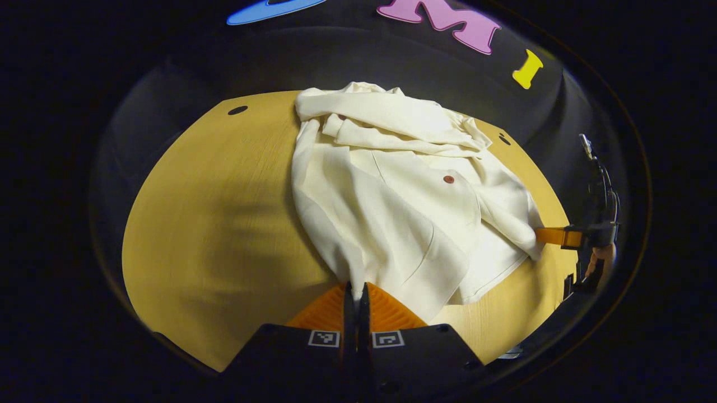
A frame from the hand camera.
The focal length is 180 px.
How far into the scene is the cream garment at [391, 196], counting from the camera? 18.7 cm.
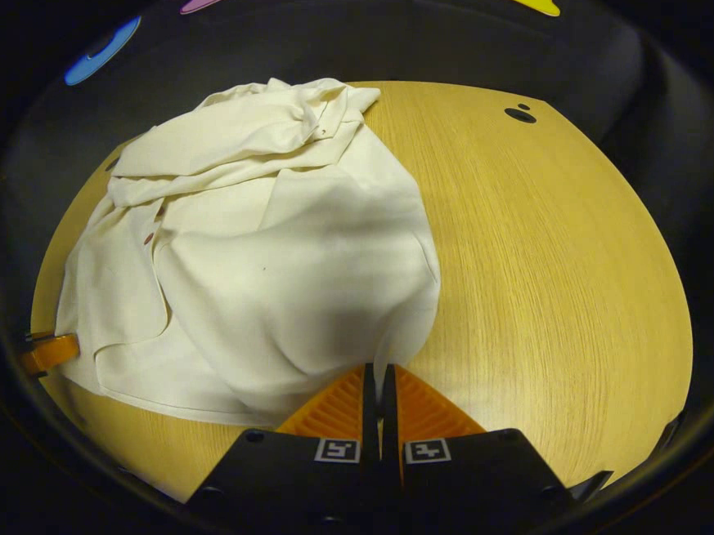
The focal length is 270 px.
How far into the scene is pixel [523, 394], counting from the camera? 13.0 cm.
